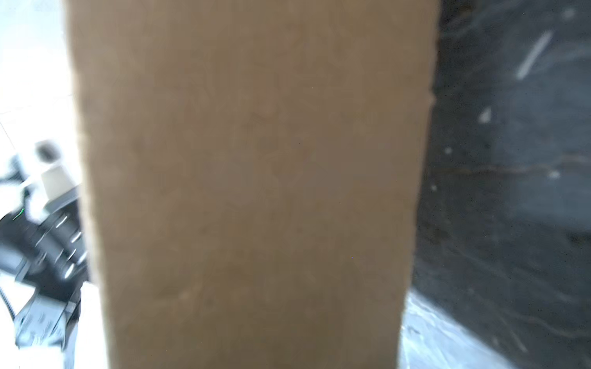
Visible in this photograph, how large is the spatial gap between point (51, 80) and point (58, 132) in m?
0.104

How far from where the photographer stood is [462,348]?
0.316 ft

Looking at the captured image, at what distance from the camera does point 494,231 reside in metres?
0.073

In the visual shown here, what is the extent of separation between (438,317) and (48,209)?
34.8 cm

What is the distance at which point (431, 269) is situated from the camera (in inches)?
3.83

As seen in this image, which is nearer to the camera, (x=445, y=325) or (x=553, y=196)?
(x=553, y=196)

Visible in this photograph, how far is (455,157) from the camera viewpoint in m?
0.075

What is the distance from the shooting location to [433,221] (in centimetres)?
9.0

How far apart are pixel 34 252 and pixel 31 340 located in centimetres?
12.9

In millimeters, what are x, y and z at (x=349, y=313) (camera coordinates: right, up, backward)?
(12, -29, -65)

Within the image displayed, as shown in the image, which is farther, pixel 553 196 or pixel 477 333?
pixel 477 333

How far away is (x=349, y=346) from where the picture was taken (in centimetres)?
6.6

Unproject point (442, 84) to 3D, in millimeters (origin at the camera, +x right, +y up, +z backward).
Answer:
(36, 24, -72)

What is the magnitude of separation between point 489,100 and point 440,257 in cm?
4.8

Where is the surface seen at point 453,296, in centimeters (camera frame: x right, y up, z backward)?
(5.0, -3.4, -9.2)

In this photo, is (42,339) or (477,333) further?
(42,339)

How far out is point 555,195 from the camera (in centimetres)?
5.9

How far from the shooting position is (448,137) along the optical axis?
2.96 inches

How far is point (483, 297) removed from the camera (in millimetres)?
82

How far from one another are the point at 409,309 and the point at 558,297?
0.059 meters

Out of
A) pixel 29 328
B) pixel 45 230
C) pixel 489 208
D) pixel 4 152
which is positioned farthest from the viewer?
pixel 4 152

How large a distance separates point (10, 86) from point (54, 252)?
454 mm

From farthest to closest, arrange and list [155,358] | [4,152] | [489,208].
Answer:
[4,152], [489,208], [155,358]
